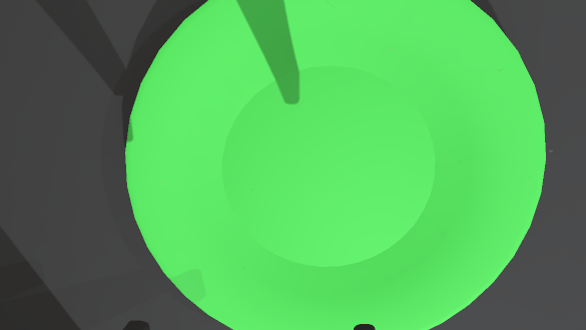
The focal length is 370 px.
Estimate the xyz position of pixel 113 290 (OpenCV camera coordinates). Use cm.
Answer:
(-11.0, 7.7, 22.4)

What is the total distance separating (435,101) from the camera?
0.578 feet

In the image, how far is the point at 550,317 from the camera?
220 millimetres

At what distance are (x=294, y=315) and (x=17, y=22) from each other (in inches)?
8.05

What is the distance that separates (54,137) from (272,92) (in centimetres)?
12.0

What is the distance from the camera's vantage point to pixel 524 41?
0.570 ft

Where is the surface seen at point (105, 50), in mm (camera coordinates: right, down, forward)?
(-92, -56, 181)

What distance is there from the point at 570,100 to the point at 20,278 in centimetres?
32.0

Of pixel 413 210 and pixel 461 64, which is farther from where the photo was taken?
pixel 413 210

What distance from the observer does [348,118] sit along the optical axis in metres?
0.18

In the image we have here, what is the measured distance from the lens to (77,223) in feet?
0.69

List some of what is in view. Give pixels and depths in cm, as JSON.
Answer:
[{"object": "plate", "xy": [335, 160], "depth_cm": 19.0}]

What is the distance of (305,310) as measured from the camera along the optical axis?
0.678ft

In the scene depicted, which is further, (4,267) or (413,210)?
(4,267)

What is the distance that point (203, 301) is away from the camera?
0.20 metres

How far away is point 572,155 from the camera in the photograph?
190 mm

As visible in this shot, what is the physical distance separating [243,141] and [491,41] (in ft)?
0.39

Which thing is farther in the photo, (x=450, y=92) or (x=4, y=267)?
(x=4, y=267)
